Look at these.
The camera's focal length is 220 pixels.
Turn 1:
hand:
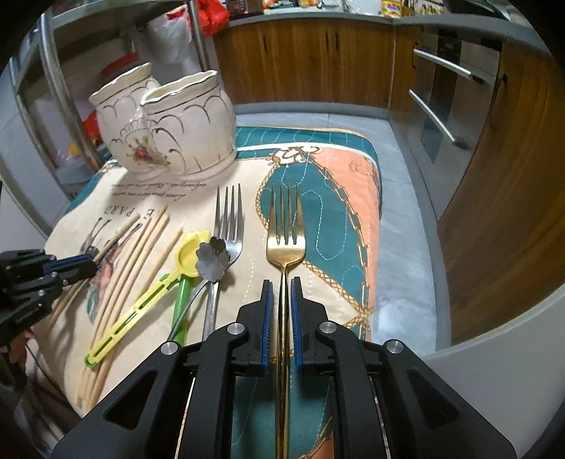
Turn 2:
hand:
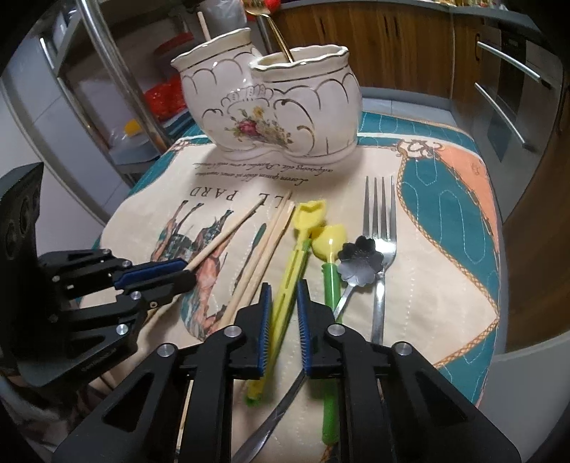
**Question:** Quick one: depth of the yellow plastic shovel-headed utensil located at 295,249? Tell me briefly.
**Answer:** Maybe 14.3 cm.

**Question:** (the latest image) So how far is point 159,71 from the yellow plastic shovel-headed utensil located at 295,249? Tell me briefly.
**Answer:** About 84.3 cm, straight-line.

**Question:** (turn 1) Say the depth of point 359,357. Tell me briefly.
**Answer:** Around 6.2 cm.

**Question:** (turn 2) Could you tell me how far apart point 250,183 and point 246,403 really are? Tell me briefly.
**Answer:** My estimate is 17.6 cm.

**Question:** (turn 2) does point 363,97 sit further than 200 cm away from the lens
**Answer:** No

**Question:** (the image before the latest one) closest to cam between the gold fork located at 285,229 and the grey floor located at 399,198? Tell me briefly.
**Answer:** That's the gold fork.

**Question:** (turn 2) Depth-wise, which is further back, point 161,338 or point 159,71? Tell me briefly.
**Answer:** That's point 159,71.

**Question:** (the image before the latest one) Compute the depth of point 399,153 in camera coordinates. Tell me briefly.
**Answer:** 103.4 cm or so.

